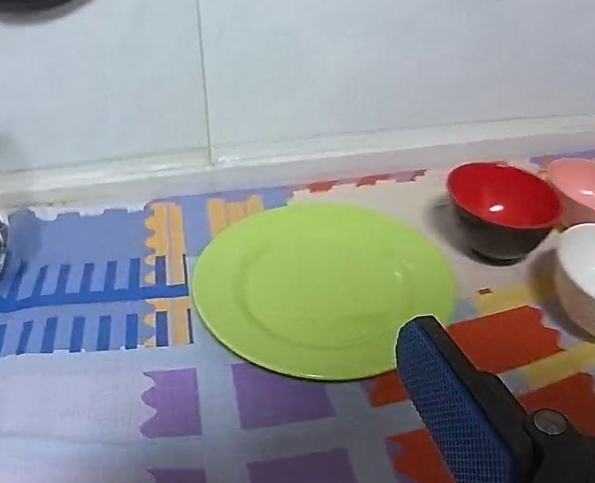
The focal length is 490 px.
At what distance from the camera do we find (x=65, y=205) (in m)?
0.48

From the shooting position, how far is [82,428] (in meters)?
0.29

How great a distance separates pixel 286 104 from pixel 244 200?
0.373 feet

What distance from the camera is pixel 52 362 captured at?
13.03 inches

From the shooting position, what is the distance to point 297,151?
542mm

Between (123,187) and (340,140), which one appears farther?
(340,140)

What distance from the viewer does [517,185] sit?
0.47 metres

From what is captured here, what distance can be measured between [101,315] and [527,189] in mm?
428

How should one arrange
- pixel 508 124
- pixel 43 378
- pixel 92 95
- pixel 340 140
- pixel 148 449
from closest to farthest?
pixel 148 449 → pixel 43 378 → pixel 92 95 → pixel 340 140 → pixel 508 124

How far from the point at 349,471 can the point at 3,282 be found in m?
0.33

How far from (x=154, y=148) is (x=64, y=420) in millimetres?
307

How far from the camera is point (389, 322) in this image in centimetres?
37.9

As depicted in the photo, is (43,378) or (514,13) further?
(514,13)

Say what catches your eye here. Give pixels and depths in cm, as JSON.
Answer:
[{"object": "green plate", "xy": [321, 289], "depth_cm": 41.1}, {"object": "red bowl", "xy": [503, 207], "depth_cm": 47.9}, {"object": "colourful foam mat", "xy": [84, 403], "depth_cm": 30.5}]

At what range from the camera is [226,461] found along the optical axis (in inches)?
11.02

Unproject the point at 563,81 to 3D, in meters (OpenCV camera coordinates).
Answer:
(0.397, -0.210, 0.601)

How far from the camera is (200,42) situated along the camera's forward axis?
1.468 feet

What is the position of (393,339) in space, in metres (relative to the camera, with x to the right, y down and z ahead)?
(0.074, 0.075, 0.361)
